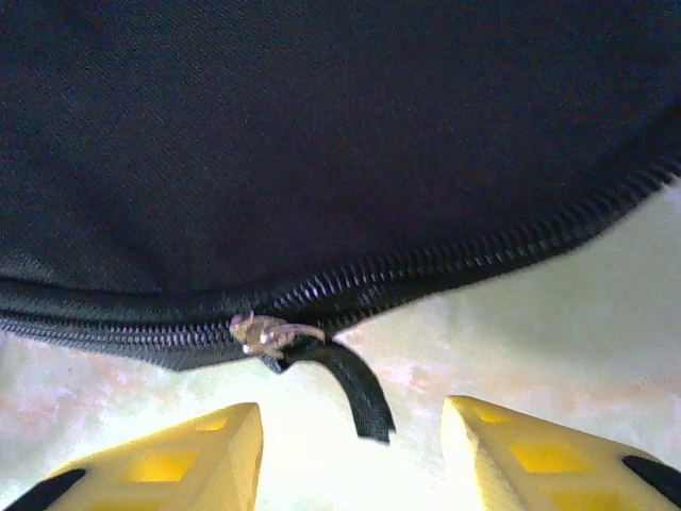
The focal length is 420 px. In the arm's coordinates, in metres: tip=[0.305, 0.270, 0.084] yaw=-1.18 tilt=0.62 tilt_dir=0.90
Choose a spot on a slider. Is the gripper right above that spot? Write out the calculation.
Slider: at (260, 332)
Going straight down, the gripper lands at: (410, 366)
Error right in the image ≈ -0.011 m
Error up in the image ≈ 0.021 m
Image right, in the arm's axes = (cos(yaw), sin(yaw)) = (cos(-1.18), sin(-1.18)) = (0.381, -0.925)
Image up, in the arm's axes = (-sin(yaw), cos(yaw)) = (0.925, 0.381)
Move = error right · image right + error up · image up = -0.011 · (0.381, -0.925) + 0.021 · (0.925, 0.381) = (0.015, 0.018) m
Goal = tip + move = (0.305, 0.270) + (0.015, 0.018) = (0.320, 0.288) m
Length of the move = √(0.015² + 0.018²) = 0.023 m
Lined up (within 0.02 m)? 0.023 ≥ 0.02, so no
